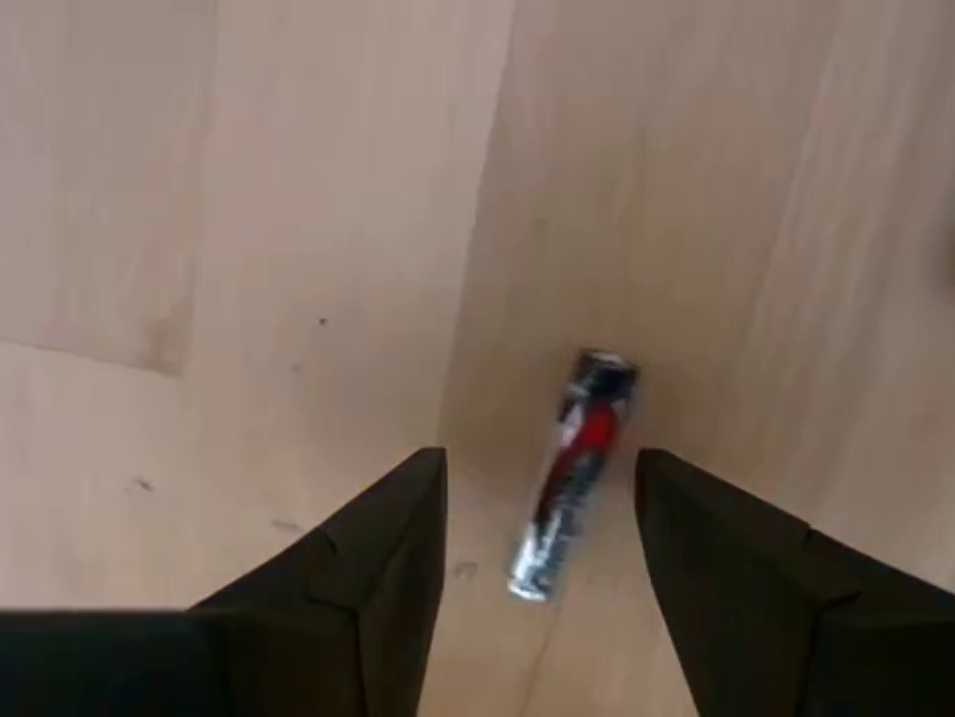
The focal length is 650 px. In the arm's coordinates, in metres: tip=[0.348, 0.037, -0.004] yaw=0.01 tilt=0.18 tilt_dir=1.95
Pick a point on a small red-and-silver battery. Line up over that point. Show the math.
Small red-and-silver battery: pixel (573, 449)
Spot straight below the gripper: (555, 472)
Gap right in the picture ~ 0.003 m
Gap up in the picture ~ 0.004 m
Picture right, in the arm's axes = (cos(yaw), sin(yaw)) = (cos(0.01), sin(0.01)) = (1.000, 0.010)
Picture up, in the arm's axes = (-sin(yaw), cos(yaw)) = (-0.010, 1.000)
Move = gap right * picture right + gap up * picture up = 0.003 * (1.000, 0.010) + 0.004 * (-0.010, 1.000) = (0.003, 0.004) m
New position = tip + move = (0.348, 0.037) + (0.003, 0.004) = (0.351, 0.041) m
Distance to move = sqrt(0.003**2 + 0.004**2) = 0.005 m
Already lined up (within 0.02 m)? 0.005 < 0.02, so yes
